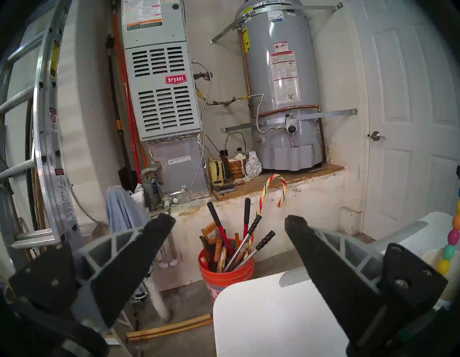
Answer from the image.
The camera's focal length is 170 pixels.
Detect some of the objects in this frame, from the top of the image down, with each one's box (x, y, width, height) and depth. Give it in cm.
- gray water heater: [236, 0, 87, 171]; 118.8 cm
- wicker basket: [225, 159, 22, 19]; 143.3 cm
- blue towel: [106, 186, 43, 47]; 70.0 cm
- wooden stick: [214, 239, 9, 24]; 101.3 cm
- orange bucket: [198, 250, 56, 51]; 86.2 cm

